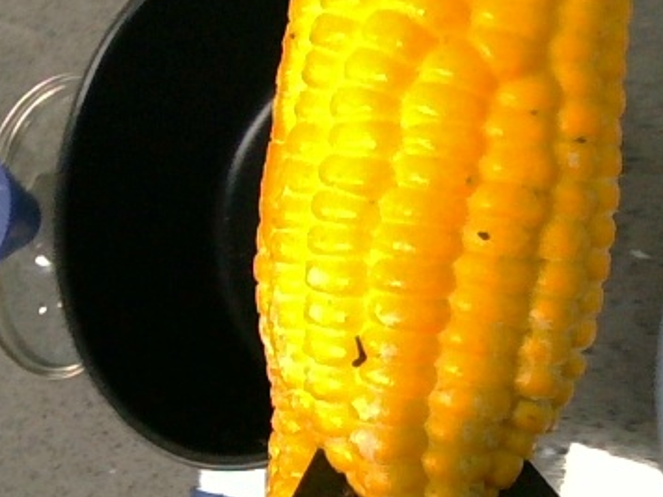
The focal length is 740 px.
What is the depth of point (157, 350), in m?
0.29
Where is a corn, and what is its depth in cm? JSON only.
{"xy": [438, 201], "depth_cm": 7.6}
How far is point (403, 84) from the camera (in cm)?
7.8
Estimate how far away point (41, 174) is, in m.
0.44
